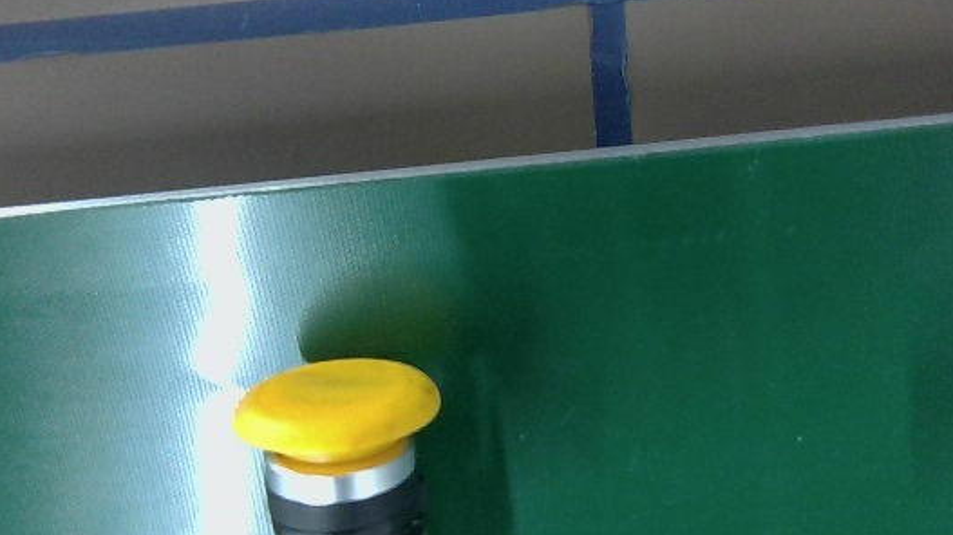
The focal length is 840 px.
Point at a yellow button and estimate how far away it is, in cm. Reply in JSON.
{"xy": [340, 411], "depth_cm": 15.9}
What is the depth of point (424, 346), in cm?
17.8
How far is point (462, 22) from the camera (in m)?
0.228
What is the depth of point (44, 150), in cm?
24.0
